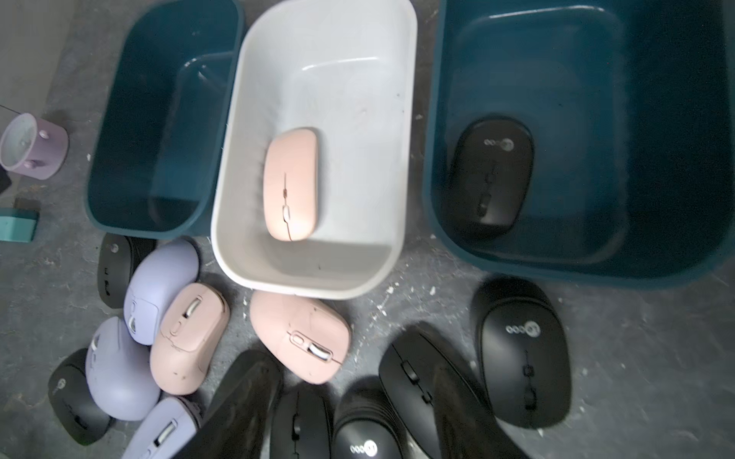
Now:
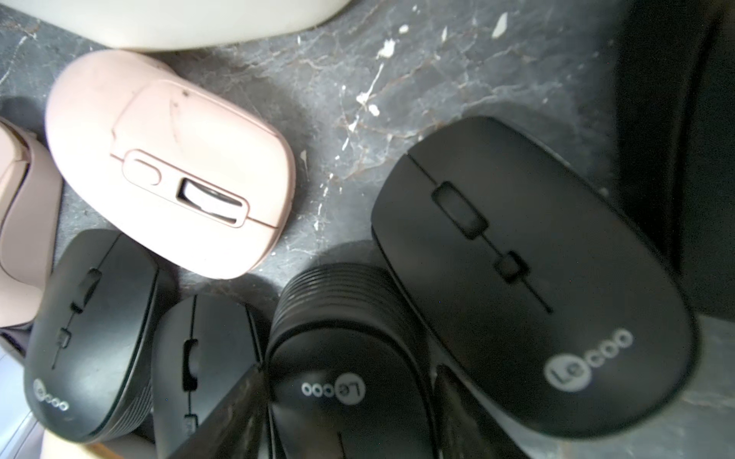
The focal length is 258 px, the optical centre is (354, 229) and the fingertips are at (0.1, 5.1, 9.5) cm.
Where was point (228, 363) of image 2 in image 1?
[314, 428]
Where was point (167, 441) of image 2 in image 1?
out of view
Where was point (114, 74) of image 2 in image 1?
[290, 301]
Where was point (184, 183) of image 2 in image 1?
[310, 344]
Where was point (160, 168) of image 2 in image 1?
[303, 338]
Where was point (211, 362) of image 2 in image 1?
[306, 427]
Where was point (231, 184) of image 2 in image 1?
[327, 345]
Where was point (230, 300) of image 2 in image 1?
[315, 394]
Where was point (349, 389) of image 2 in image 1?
[370, 448]
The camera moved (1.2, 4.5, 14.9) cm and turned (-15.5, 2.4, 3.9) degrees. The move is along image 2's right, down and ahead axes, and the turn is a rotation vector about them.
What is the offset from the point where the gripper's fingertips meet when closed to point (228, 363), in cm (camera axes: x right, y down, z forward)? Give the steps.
In image 1: (314, 428)
Lens distortion: small
Without the rotation = (314, 428) rotated by (15.5, -2.4, -3.9) degrees = (319, 337)
Shift in x = 319 - 228 = 91 px
Pixels from centre = 319 - 354 = -35 px
Depth = (focal length · move right - pixels from centre · move ahead) / shift = (258 · 1.2 - (-35) · 14.9) / 91 = (309.6 - (-521.5)) / 91 = 831.1 / 91 = 9.1 cm
Right of the camera ≈ -4.4 cm
Down from the camera ≈ 4.4 cm
Offset = (right, down, depth) - fingertips = (-4.4, 4.4, 9.1) - (0.1, 5.1, 9.5) = (-4.5, -0.7, -0.4) cm
Is that point where the fingertips would close? maybe
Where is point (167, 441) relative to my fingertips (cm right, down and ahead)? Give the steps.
In image 1: out of view, so can't triangulate
Estimated depth ≈ 10.2 cm
Right of the camera ≈ -7.4 cm
Down from the camera ≈ 7.8 cm
Offset = (right, down, depth) - fingertips = (-7.4, 7.8, 10.2) - (0.1, 5.1, 9.5) = (-7.5, 2.7, 0.7) cm
Is that point where the fingertips would close? no
